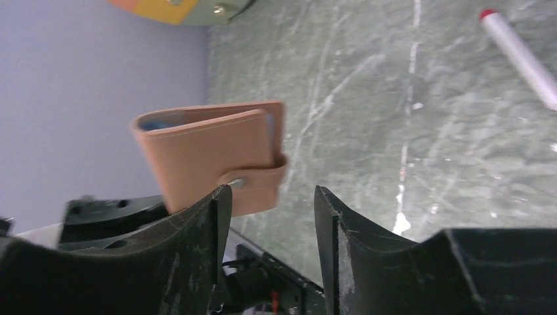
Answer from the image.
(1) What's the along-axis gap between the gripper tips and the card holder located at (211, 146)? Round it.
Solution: 1 inch.
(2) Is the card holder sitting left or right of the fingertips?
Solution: Left.
